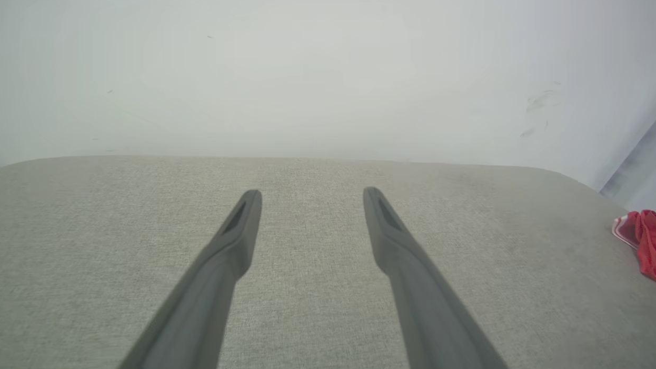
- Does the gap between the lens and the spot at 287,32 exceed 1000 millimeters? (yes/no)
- no
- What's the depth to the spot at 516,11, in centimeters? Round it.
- 56 centimeters
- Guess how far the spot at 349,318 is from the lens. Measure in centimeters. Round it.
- 22 centimeters
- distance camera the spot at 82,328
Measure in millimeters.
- 181 millimeters
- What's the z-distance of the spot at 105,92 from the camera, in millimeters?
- 513 millimeters
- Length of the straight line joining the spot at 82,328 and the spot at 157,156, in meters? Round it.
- 0.29 meters
